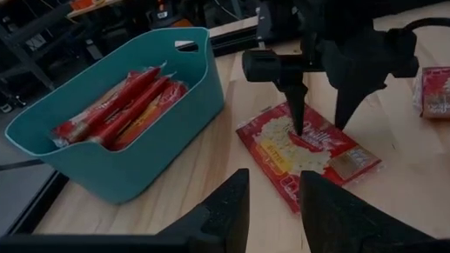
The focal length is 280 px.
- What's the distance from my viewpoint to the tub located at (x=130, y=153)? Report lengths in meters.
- 0.332 meters
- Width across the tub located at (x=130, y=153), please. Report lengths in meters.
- 0.239 meters
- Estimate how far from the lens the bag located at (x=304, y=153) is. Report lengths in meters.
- 0.335 meters
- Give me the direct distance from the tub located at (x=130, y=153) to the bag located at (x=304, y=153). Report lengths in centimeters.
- 20.6 centimeters
